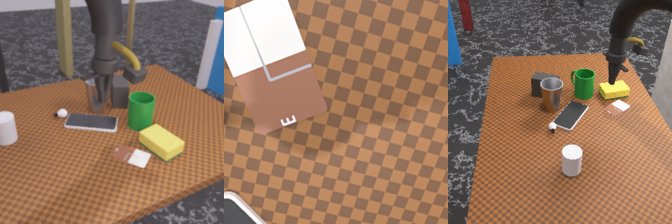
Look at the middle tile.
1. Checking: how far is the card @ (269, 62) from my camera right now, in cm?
Its depth is about 21.9 centimeters.
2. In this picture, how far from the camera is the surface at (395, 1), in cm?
I'd say 21.5 centimeters.
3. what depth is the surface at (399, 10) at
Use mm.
Estimated at 216 millimeters.
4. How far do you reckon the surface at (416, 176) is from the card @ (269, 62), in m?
It's about 0.140 meters.
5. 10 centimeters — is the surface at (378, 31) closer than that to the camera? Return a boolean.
False
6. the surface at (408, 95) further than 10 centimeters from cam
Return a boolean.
True
